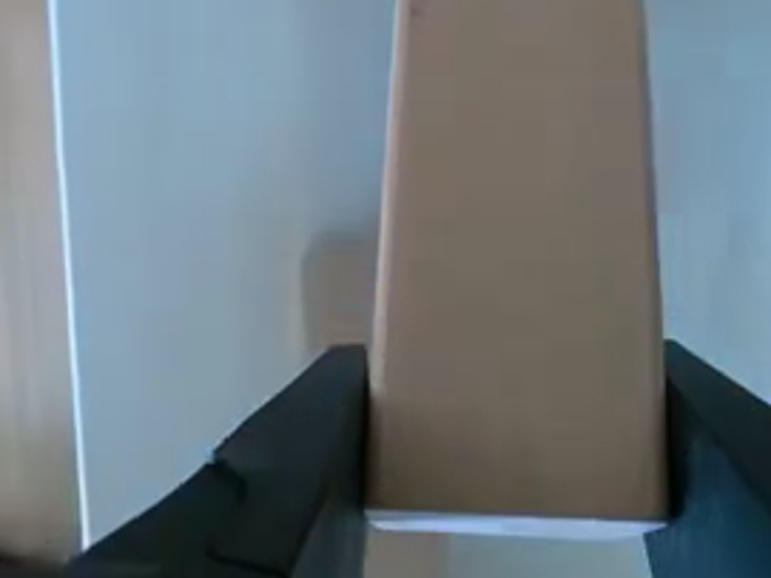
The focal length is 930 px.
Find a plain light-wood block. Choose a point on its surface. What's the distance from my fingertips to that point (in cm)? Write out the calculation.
Where the fingertips would meet: at (501, 395), depth ≈ 11.0 cm
Plain light-wood block: at (519, 300), depth ≈ 9.3 cm
Forward = object depth - fingertip depth = 9.3 - 11.0 = -1.7 cm
Right of the fingertips ≈ 0.0 cm
Down from the fingertips ≈ -1.2 cm
Distance = √(forward² + right² + down²) = √((-1.7)² + 0.0² + (-1.2)²) = 2.1 cm
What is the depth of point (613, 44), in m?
0.105
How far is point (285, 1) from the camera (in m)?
0.223
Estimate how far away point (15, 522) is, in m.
0.294
